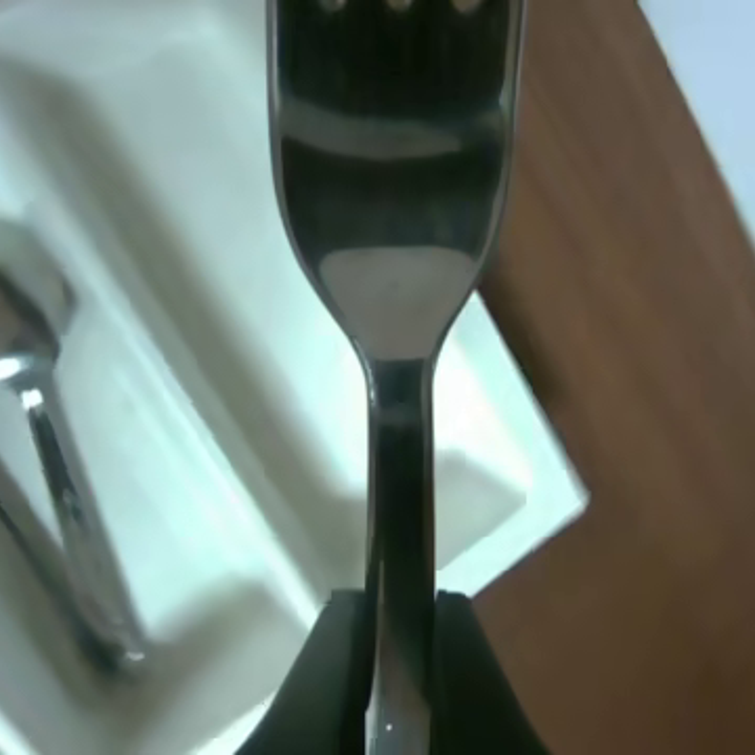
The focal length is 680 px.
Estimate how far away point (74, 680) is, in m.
0.26
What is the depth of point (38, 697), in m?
0.24
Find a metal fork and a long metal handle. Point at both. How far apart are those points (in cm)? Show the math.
Metal fork: pixel (395, 72), depth ≈ 7.6 cm
Long metal handle: pixel (89, 552), depth ≈ 26.5 cm
Offset in the image plane ≈ 15.8 cm
Depth offset = 26.5 - 7.6 = 18.9 cm
Distance = sqrt(offset in the image plane^2 + depth offset^2) = sqrt(15.8^2 + 18.9^2) = 24.6 cm
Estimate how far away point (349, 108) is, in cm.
7.6
